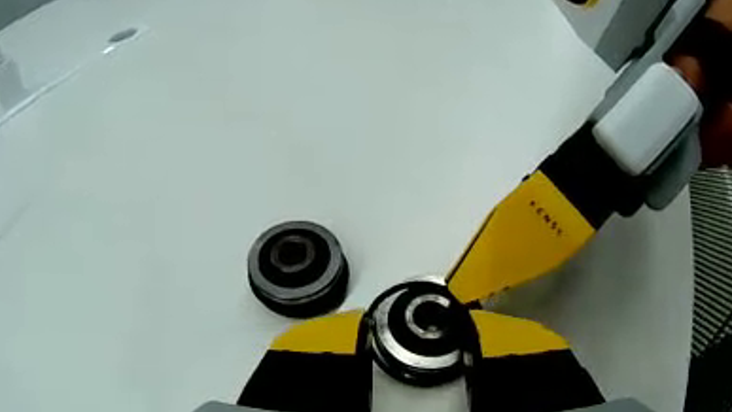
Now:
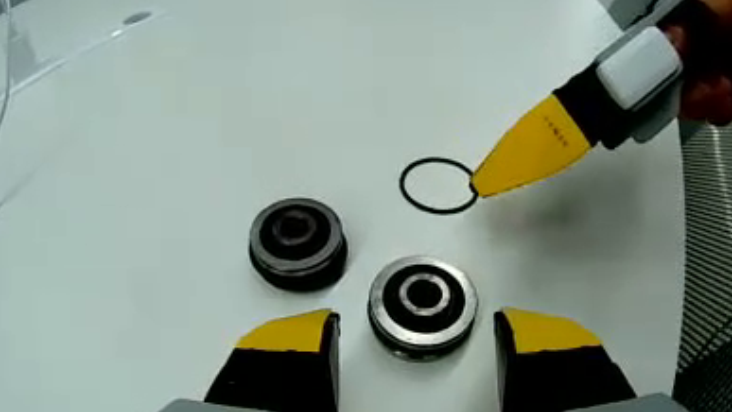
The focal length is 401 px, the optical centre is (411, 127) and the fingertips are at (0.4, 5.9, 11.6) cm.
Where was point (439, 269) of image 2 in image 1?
[444, 290]
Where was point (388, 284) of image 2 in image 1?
[394, 307]
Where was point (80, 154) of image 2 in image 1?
[72, 183]
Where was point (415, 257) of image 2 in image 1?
[420, 279]
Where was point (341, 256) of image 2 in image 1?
[342, 281]
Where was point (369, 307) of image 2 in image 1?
[375, 331]
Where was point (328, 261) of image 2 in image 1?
[329, 288]
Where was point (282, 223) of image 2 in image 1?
[280, 249]
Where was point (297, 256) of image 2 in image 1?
[297, 283]
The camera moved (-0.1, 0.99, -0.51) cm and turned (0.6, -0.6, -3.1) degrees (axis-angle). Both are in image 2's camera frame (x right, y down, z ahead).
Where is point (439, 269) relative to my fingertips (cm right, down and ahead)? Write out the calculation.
Same point in image 1: (444, 290)
Lens distortion: too large to triangulate
Depth by eye ~ 15.4 cm
Right of the camera ~ 1.1 cm
Down from the camera ~ 5.7 cm
Offset = (right, down, depth) - fingertips = (1.1, 5.7, 15.4) - (0.4, 5.9, 11.6) = (0.7, -0.2, 3.8) cm
Between the fingers? no
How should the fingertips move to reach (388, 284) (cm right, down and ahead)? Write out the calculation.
Same point in image 1: (394, 307)
Lens distortion: too large to triangulate
Depth by eye ~ 14.7 cm
Right of the camera ~ -0.9 cm
Down from the camera ~ 6.1 cm
Offset = (right, down, depth) - fingertips = (-0.9, 6.1, 14.7) - (0.4, 5.9, 11.6) = (-1.3, 0.2, 3.1) cm
Between the fingers? no
